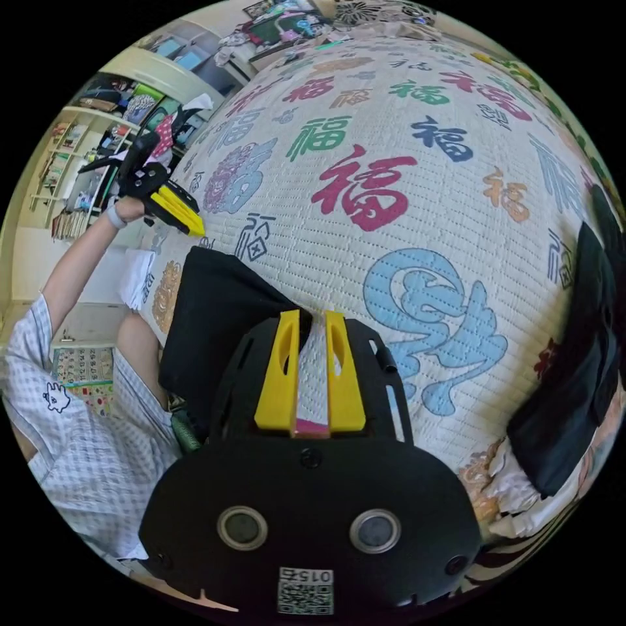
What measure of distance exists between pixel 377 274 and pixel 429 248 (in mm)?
53

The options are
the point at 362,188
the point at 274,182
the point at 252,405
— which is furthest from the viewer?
the point at 274,182

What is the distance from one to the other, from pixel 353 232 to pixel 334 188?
0.060 meters

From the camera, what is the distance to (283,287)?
197 millimetres

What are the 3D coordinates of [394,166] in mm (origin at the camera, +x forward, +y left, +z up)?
(140, -82, 157)

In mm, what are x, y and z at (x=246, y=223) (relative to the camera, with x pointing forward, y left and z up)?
(221, 93, 130)

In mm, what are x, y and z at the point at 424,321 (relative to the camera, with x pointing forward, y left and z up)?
(138, -92, -2)

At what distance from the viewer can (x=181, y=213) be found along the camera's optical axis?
0.720ft

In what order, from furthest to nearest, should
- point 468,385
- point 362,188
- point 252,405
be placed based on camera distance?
1. point 362,188
2. point 468,385
3. point 252,405

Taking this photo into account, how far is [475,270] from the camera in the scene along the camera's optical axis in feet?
0.393

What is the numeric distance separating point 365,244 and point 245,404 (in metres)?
0.155

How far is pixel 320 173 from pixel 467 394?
0.276 m

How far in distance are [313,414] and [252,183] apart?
321 mm

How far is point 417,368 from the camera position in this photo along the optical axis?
0.140 m

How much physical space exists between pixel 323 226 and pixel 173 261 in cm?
35.6

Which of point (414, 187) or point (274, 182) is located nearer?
point (414, 187)

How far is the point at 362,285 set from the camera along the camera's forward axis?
158mm

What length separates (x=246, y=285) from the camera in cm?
21.7

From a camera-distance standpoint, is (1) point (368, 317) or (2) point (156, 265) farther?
(2) point (156, 265)

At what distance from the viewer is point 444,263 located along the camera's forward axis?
0.130 metres

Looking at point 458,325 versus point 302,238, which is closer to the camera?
point 458,325

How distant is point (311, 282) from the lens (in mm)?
181

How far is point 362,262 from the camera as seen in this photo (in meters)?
0.157
